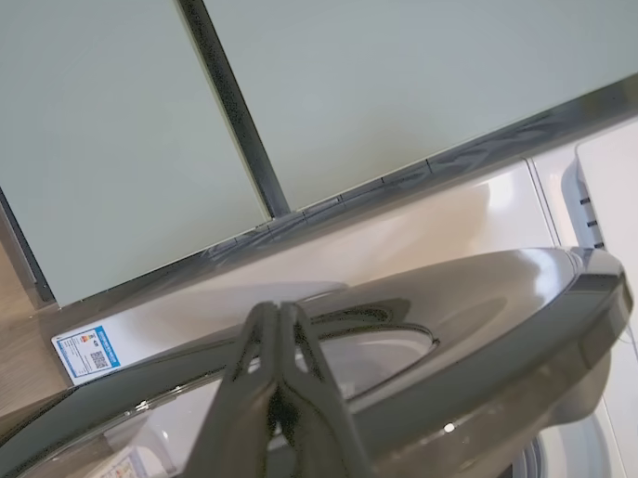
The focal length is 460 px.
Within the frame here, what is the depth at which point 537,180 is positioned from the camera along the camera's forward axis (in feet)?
1.377

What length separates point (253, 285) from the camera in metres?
0.514

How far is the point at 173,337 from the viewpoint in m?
0.574

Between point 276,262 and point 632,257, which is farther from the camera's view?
point 276,262

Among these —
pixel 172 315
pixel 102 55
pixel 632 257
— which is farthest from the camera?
pixel 172 315

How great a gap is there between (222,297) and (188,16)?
30.6cm

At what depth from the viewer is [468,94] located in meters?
0.400

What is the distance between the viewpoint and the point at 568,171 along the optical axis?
0.413m

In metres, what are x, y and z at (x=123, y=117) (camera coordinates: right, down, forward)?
(-0.221, -0.138, 0.502)

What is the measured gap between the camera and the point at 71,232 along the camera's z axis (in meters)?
0.575

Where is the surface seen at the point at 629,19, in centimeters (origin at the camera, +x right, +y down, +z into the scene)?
(23.2, -16.5, 35.6)

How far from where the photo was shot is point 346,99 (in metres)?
0.427

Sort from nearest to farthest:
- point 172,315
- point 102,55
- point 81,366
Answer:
point 102,55, point 172,315, point 81,366

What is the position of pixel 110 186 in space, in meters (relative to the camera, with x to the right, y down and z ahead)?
(-0.252, -0.064, 0.534)

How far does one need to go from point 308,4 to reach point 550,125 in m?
0.239

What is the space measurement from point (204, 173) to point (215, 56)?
0.397 feet

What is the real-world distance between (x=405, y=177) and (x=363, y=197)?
46 mm

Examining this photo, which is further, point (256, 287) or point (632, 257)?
point (256, 287)

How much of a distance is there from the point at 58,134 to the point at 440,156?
1.465ft

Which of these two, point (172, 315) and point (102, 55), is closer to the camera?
point (102, 55)

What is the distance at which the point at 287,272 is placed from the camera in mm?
498

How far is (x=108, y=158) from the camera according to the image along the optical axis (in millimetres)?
524

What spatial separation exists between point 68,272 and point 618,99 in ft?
2.125
